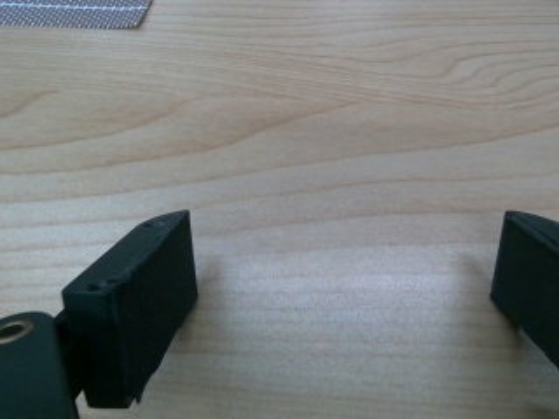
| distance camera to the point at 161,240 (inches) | 3.0 |
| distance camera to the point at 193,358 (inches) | 3.8 |
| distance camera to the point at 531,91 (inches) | 5.1 |
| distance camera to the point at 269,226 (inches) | 4.4 |
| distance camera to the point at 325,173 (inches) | 4.7 |
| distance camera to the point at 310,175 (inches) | 4.7 |
